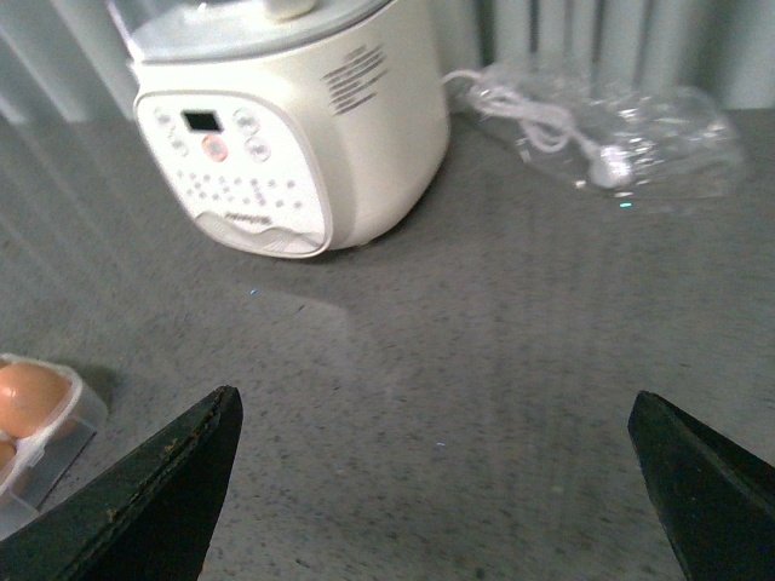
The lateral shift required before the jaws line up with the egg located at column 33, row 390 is 22 centimeters to the left.
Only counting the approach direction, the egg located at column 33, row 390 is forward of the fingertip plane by 14 centimeters.
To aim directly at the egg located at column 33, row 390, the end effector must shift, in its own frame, down.
